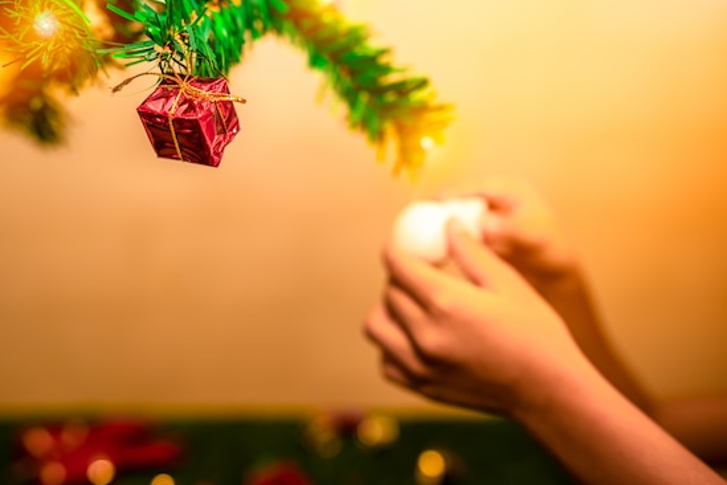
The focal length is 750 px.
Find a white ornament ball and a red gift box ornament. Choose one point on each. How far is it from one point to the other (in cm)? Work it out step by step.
White ornament ball: pixel (433, 225), depth ≈ 36.6 cm
Red gift box ornament: pixel (191, 118), depth ≈ 22.2 cm
Offset in the image plane ≈ 9.9 cm
Depth offset = 36.6 − 22.2 = 14.4 cm
Total distance = √(offset in the image plane² + depth offset²) = √(9.9² + 14.4²) = 17.5 cm
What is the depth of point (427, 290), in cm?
33.2
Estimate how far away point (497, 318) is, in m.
0.314
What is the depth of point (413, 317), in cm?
34.3
